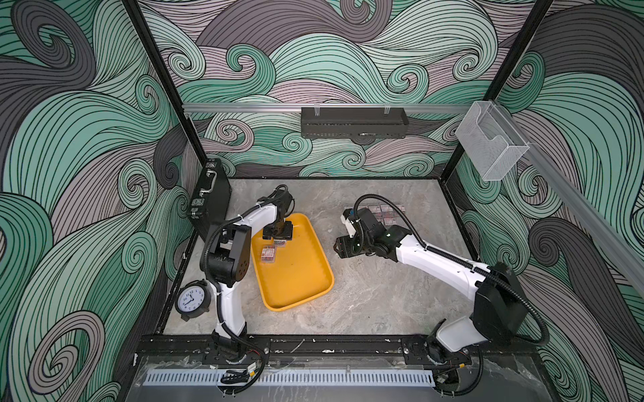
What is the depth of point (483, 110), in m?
0.944
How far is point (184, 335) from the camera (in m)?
0.784
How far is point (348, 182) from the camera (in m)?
1.229
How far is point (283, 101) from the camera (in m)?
0.972
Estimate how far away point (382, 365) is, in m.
0.723
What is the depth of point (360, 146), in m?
1.148
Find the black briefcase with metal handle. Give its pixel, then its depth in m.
(207, 212), 0.868 m
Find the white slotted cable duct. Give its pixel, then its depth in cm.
(292, 377), 71.3 cm
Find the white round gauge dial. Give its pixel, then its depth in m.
(192, 298), 0.829 m
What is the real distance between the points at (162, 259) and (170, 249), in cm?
5.3
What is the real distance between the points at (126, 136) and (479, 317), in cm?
99.1
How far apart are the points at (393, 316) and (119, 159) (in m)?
0.974
